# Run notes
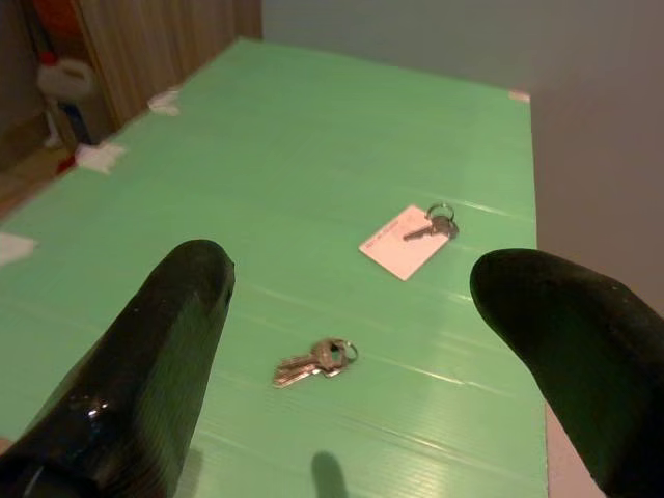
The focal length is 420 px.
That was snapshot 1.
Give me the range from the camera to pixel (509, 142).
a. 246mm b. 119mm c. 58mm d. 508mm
d
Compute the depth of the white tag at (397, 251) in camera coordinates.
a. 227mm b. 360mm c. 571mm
b
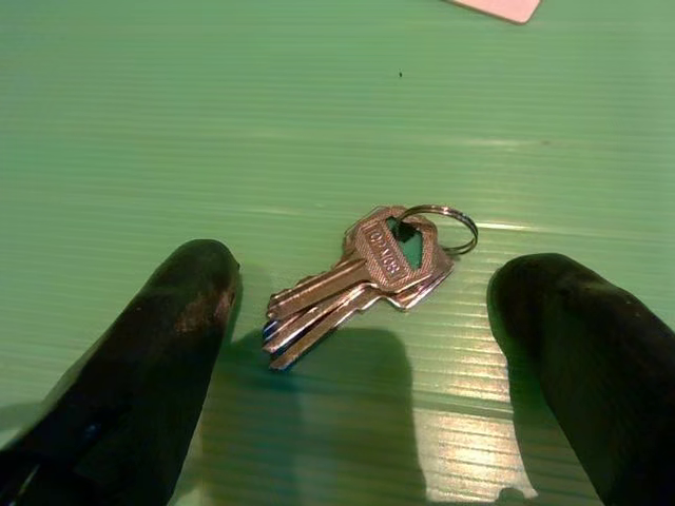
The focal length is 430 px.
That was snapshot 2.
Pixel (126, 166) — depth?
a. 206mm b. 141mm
b
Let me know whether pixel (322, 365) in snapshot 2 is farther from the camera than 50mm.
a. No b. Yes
b
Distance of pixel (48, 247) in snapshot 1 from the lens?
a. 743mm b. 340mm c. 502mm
b
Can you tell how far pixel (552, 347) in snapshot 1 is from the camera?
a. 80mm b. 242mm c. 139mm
a
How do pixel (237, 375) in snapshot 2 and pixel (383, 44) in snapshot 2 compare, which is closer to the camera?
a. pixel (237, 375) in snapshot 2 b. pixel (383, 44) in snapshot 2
a
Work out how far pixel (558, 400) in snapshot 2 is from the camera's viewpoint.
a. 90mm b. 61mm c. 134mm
a
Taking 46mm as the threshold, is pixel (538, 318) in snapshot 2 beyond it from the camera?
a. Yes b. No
a
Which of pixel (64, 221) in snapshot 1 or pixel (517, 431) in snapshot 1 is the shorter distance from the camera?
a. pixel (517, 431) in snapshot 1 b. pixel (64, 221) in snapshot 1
a
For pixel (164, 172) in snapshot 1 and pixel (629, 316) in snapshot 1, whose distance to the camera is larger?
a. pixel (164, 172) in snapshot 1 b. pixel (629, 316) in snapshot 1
a
